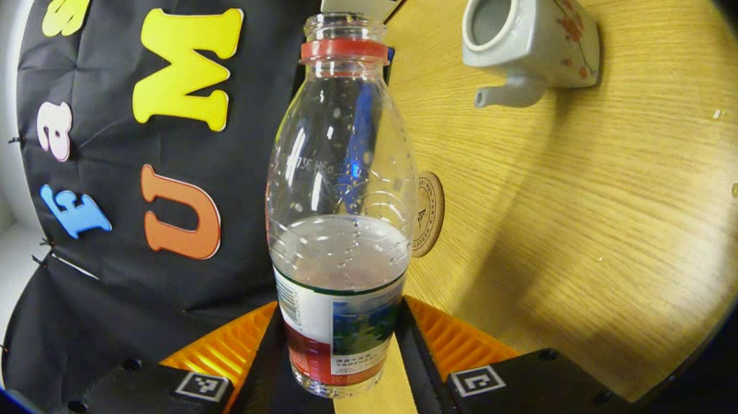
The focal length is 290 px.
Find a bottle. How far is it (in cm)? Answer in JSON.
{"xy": [342, 179], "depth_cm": 9.3}
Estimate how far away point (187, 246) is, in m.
0.746
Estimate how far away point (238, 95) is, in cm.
63.5
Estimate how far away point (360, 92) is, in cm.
9.5
